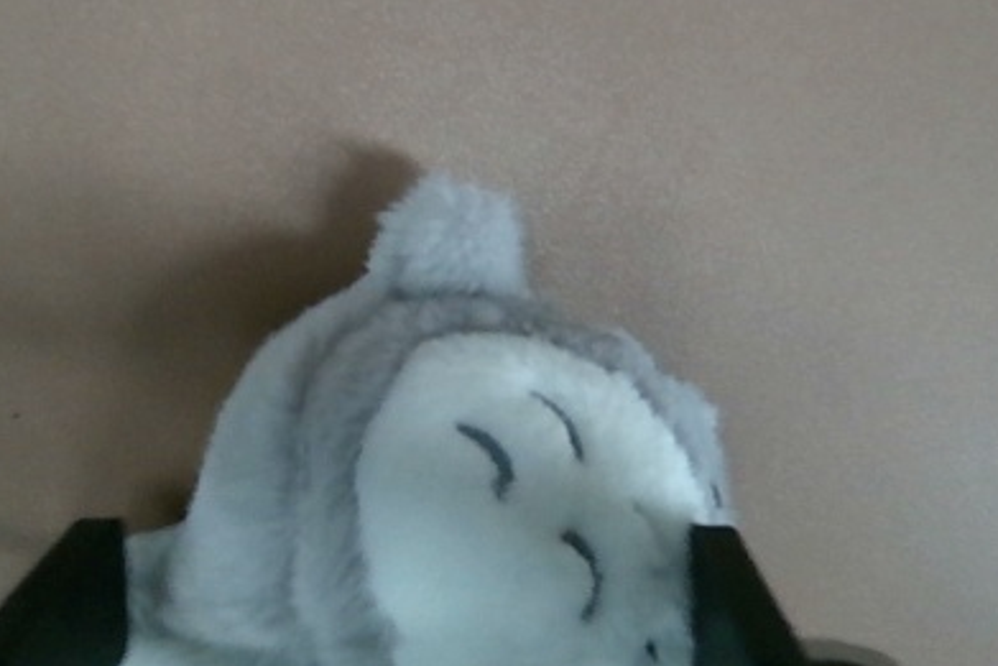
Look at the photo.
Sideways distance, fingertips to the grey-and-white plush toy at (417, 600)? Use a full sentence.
The left-right offset of the grey-and-white plush toy at (417, 600) with respect to the end effector is 4 millimetres to the right.
